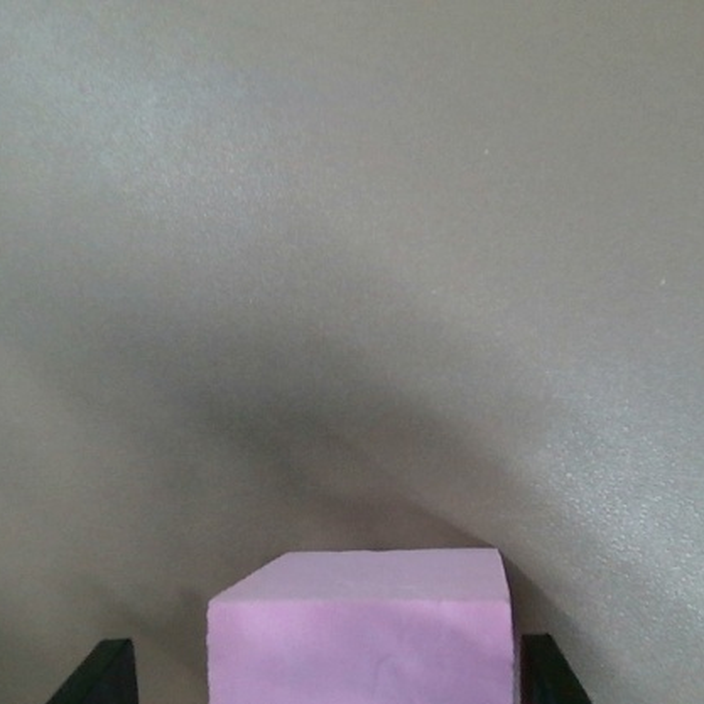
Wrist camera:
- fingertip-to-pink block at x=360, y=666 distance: 4.2 cm.
